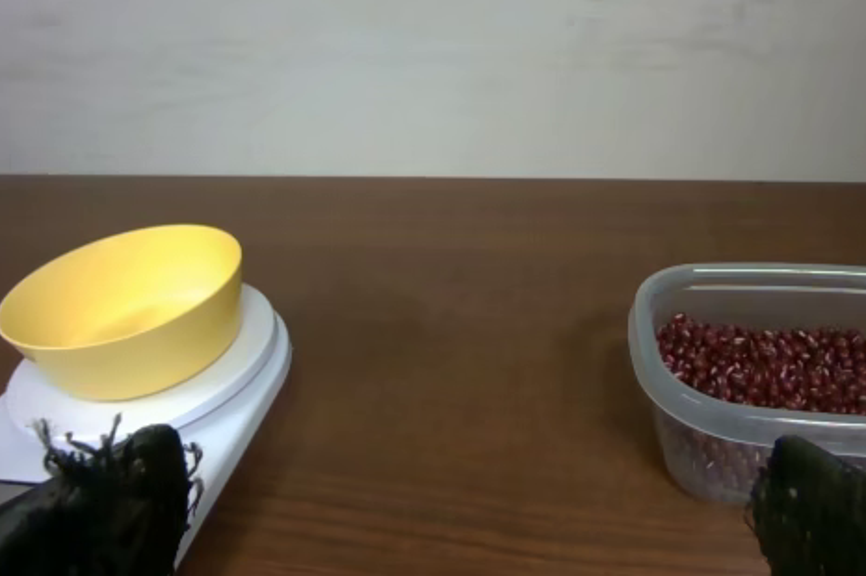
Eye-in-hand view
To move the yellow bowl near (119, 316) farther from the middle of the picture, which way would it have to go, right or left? left
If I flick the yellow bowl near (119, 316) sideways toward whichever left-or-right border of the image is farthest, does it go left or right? right
